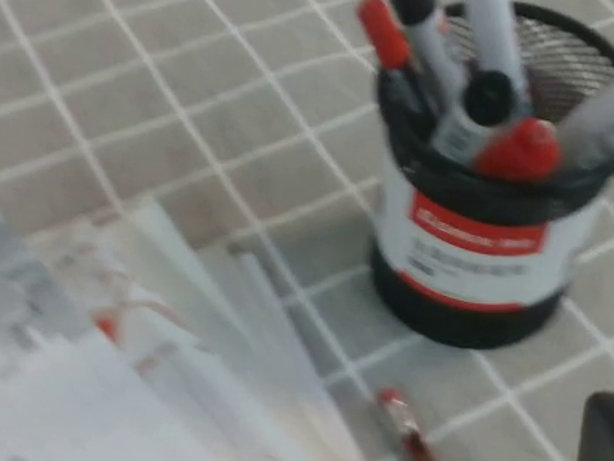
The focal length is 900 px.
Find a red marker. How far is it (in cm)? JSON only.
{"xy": [527, 155], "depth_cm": 25.5}
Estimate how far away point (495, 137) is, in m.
0.255
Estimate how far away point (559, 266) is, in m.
0.323
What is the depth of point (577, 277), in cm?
37.6
